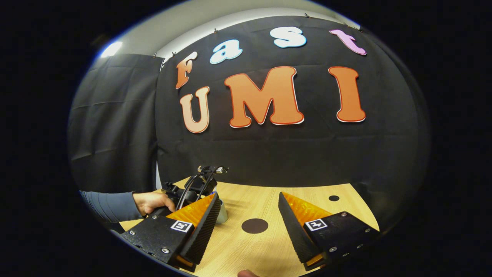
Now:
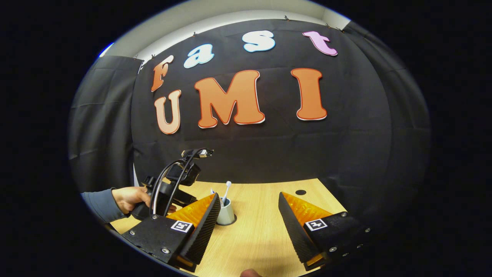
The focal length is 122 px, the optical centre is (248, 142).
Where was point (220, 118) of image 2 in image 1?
[254, 117]
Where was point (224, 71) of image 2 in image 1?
[256, 67]
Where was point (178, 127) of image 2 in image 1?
[207, 126]
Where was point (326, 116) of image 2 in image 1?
[364, 119]
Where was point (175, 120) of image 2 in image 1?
[204, 118]
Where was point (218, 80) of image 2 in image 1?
[250, 76]
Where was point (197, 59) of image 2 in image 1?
[224, 55]
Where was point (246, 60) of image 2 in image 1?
[278, 56]
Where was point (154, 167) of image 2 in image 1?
[180, 166]
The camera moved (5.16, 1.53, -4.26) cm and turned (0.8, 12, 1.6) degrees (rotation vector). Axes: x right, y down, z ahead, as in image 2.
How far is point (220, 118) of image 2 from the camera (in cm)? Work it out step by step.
Match in image 1: (254, 117)
Lens distortion: small
Without the rotation = (254, 117) rotated by (-0.8, -12, -1.6) degrees = (228, 119)
Shift in x = 228 - 220 = 8 px, too small to triangulate
Estimated depth: about 60.4 cm
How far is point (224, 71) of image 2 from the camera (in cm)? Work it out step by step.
Match in image 1: (256, 67)
Lens distortion: too large to triangulate
Estimated depth: about 54.5 cm
